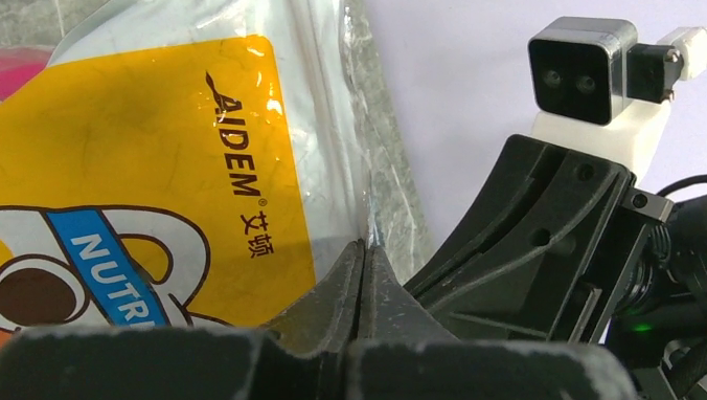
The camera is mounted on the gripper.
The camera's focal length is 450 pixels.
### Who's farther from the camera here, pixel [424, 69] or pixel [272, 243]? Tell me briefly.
Of the two, pixel [424, 69] and pixel [272, 243], the farther is pixel [424, 69].

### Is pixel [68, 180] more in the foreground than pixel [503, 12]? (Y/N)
Y

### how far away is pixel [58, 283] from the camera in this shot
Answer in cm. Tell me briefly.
The z-distance from the camera to pixel [58, 283] is 14.4 cm.

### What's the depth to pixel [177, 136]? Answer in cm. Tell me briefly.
Pixel [177, 136] is at a depth of 13.3 cm.

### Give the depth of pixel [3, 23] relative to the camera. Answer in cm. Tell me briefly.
Pixel [3, 23] appears at a camera distance of 31.7 cm.

